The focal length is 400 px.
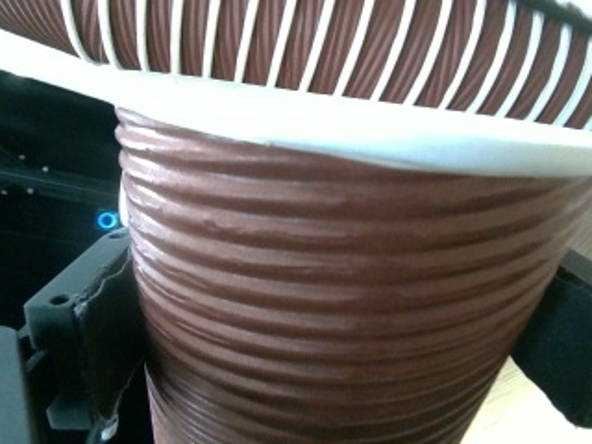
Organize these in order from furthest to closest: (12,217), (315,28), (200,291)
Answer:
1. (12,217)
2. (315,28)
3. (200,291)

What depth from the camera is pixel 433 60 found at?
0.549 feet

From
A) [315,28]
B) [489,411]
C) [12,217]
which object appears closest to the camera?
[315,28]

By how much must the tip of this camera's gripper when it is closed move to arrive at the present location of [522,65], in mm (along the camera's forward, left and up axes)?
(59, -90, 72)

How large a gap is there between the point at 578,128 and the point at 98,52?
0.216 metres

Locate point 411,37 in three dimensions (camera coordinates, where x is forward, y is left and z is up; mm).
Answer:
(163, -47, 75)

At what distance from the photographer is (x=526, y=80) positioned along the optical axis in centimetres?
17.4

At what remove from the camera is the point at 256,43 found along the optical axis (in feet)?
0.542

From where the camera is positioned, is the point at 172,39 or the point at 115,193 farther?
the point at 115,193

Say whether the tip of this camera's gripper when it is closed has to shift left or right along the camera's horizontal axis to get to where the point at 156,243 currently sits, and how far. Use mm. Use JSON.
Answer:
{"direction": "left", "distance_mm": 27}

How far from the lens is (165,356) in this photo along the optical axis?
0.069 m

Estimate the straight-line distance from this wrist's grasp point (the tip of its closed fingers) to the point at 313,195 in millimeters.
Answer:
65

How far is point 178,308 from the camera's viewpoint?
0.062 metres

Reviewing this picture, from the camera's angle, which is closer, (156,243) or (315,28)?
(156,243)

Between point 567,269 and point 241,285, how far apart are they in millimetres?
65

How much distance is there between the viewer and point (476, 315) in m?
0.061

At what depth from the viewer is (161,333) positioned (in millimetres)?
68

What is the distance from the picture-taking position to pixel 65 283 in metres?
0.068

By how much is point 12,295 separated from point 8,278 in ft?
0.184

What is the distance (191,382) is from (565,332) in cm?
6.9

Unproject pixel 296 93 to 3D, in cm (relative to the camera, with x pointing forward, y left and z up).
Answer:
(18.1, 0.0, 5.8)

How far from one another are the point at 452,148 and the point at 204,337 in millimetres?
44

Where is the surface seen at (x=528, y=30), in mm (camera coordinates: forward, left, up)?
(167, -96, 79)

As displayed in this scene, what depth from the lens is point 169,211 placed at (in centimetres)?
5.6

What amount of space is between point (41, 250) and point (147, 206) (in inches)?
58.05

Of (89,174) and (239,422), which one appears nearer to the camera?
(239,422)

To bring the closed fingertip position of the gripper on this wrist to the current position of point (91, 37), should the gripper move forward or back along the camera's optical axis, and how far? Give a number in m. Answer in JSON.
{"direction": "forward", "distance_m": 0.050}
